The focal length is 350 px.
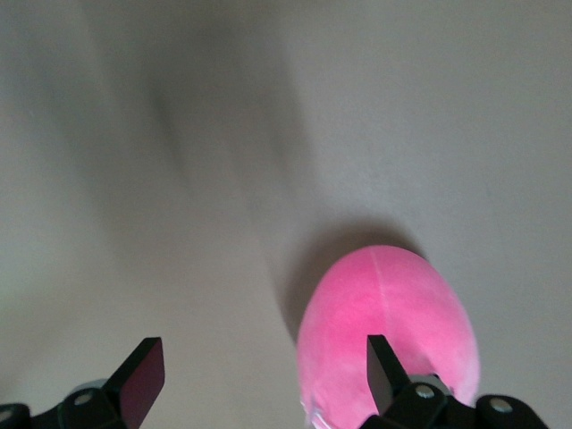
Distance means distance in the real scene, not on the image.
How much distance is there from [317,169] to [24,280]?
1.157ft

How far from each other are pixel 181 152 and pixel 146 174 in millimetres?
45

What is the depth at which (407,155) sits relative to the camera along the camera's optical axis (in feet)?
1.078

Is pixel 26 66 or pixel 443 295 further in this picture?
pixel 26 66

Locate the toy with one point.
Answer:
[390, 331]

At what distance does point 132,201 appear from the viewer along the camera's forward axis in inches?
14.10

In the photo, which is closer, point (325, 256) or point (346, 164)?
point (346, 164)

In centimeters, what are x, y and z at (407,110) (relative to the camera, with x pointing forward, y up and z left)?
(31.9, 9.8, -11.0)

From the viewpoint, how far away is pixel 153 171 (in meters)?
0.349

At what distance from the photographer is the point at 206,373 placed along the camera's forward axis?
15.82 inches

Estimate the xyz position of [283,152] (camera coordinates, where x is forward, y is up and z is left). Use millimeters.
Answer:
(336, 62, 4)

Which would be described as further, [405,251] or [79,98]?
[79,98]

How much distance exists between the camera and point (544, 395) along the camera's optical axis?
0.379m

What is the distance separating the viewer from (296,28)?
309 mm

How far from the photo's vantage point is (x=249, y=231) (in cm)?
35.7

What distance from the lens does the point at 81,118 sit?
1.120 feet

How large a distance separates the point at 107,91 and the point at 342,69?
0.226m

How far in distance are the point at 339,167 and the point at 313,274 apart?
0.376 feet
